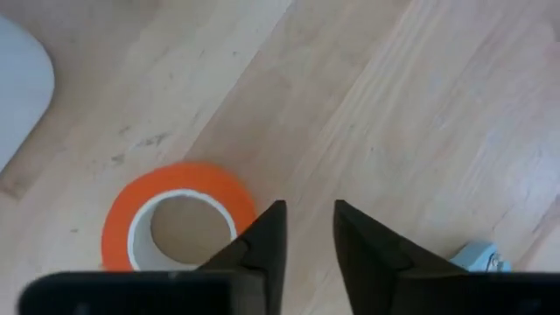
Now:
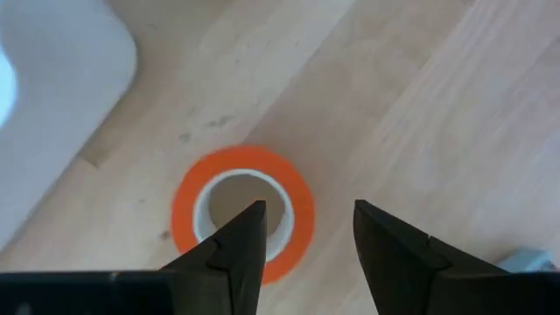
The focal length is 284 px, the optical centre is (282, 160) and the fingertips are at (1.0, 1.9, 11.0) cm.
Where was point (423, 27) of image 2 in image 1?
[361, 30]
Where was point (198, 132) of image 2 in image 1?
[132, 152]
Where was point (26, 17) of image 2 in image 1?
out of view
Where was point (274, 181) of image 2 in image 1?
[214, 201]
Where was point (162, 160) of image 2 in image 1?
[93, 185]
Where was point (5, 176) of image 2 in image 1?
out of view
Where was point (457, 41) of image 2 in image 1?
[395, 42]
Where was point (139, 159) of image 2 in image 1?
[67, 186]
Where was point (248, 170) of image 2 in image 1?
[186, 190]
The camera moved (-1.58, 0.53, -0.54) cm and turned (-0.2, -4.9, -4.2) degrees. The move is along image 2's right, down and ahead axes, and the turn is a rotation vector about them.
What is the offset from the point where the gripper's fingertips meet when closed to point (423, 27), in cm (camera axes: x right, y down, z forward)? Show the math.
Same point in image 1: (361, 30)
Lens distortion: small
Without the rotation = (361, 30) rotated by (0.2, 4.9, 4.2) degrees = (398, 32)
Parallax in x = 398 − 423 = -25 px
Pixels from centre = 398 − 282 = 116 px
Depth = (focal length × move right − pixels from centre × move ahead) ÷ parallax = (284 × (-1.58) − 116 × (-0.54)) ÷ (-25) = (-448.72 − (-62.64)) ÷ (-25) = -386.08 ÷ (-25) = 15.4 cm
Right of the camera ≈ 7.8 cm
Down from the camera ≈ -7.3 cm
Offset = (right, down, depth) − fingertips = (7.8, -7.3, 15.4) − (1.0, 1.9, 11.0) = (6.8, -9.2, 4.4) cm
Between the fingers? no
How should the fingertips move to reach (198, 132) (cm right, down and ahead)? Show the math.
Same point in image 1: (132, 152)
Lens distortion: small
Without the rotation = (132, 152) rotated by (0.2, 4.9, 4.2) degrees = (163, 142)
Parallax in x = 163 − 198 = -35 px
Pixels from centre = 163 − 282 = -119 px
Depth = (focal length × move right − pixels from centre × move ahead) ÷ parallax = (284 × (-1.58) − (-119) × (-0.54)) ÷ (-35) = (-448.72 − 64.26) ÷ (-35) = -512.98 ÷ (-35) = 14.7 cm
Right of the camera = (x − centre x) × depth ÷ focal length = (198 − 282) × 14.7 ÷ 284 = -4.3 cm
Down from the camera = (y − centre y) × depth ÷ focal length = (132 − 160) × 14.7 ÷ 284 = -1.4 cm
Offset = (right, down, depth) − fingertips = (-4.3, -1.4, 14.7) − (1.0, 1.9, 11.0) = (-5.3, -3.3, 3.7) cm
Between the fingers? no
